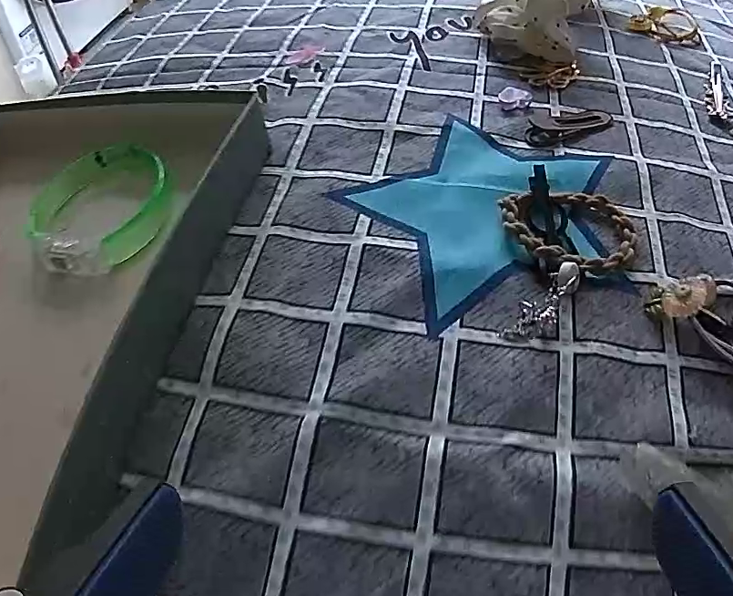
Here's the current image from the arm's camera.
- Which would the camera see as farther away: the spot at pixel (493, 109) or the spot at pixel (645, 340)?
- the spot at pixel (493, 109)
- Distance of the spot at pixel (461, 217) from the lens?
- about 23.9 centimeters
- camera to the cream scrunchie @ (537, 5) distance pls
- about 29.1 centimeters
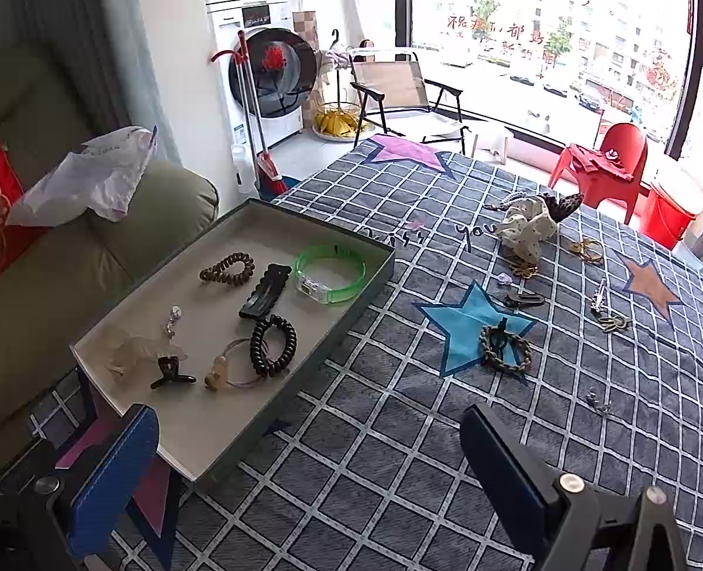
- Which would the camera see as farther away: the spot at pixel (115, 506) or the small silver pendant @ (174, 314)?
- the small silver pendant @ (174, 314)
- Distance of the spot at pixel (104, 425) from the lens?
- about 25.2 centimeters
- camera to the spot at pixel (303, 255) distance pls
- about 39.2 centimeters
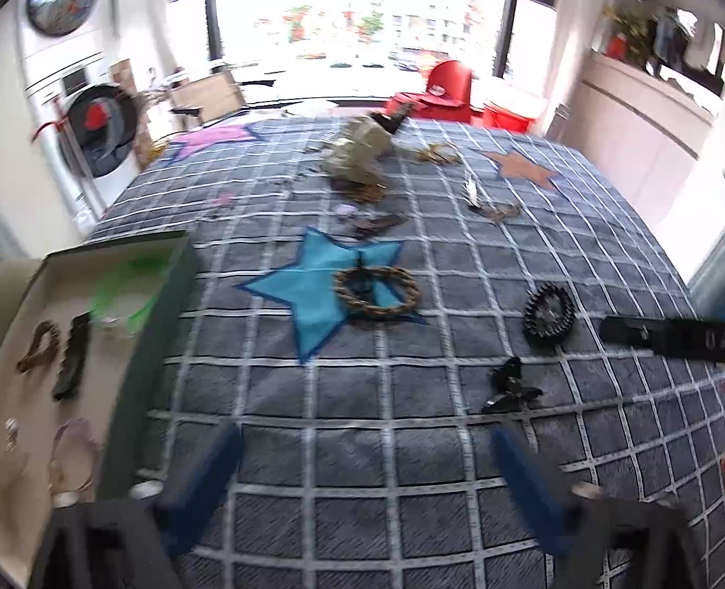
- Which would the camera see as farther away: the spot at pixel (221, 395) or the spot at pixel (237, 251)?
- the spot at pixel (237, 251)
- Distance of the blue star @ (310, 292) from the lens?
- about 23.2 centimeters
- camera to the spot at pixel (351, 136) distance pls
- about 33.9 centimeters
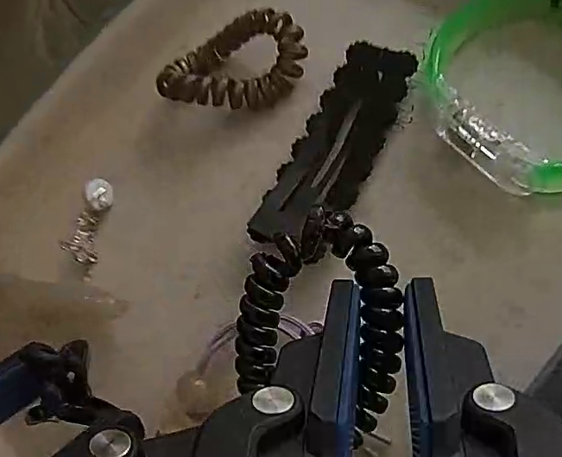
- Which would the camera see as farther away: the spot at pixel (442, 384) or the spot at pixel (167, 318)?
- the spot at pixel (167, 318)
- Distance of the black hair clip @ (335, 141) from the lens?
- about 17.2 centimeters
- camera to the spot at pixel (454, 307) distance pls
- about 14.9 centimeters
